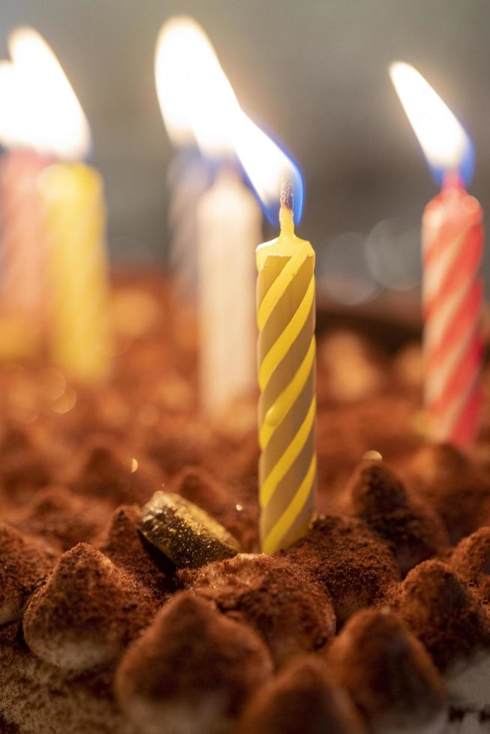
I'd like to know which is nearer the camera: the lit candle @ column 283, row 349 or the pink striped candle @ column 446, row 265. lit candle
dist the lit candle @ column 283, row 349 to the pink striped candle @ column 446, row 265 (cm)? 4
